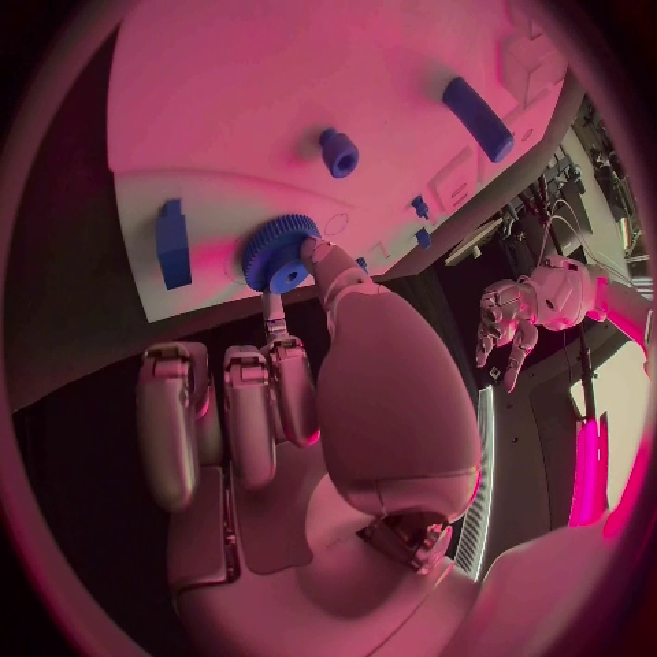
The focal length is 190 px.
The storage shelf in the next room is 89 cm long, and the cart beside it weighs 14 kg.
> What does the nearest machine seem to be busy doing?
It seems to be gripping a toothed gear to pick it up or put it in place on the white surface.
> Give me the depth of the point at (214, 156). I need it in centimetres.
4.7
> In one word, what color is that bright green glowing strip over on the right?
Pink
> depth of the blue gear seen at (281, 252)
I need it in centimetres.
11.1
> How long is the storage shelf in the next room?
The storage shelf is 89 cm long.
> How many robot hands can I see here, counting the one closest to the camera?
There are two robot hands in view.
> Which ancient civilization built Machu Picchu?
The Inca
